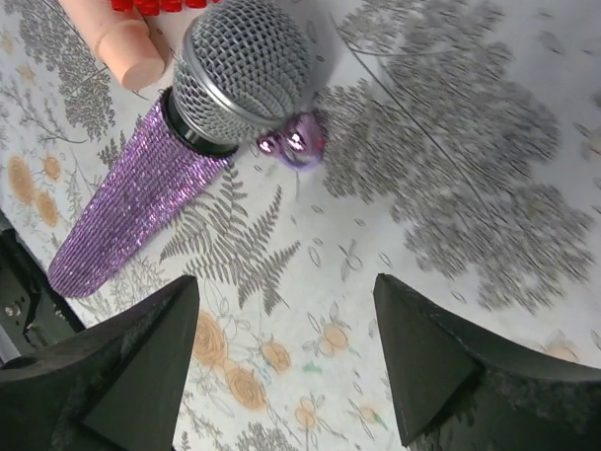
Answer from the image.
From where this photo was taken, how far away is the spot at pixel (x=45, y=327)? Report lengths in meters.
0.385m
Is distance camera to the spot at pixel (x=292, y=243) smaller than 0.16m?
Nope
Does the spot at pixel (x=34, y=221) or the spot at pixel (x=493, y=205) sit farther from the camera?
The spot at pixel (x=34, y=221)
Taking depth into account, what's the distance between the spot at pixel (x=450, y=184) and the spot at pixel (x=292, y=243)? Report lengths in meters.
0.081m
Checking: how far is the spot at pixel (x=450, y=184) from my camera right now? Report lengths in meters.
0.163m
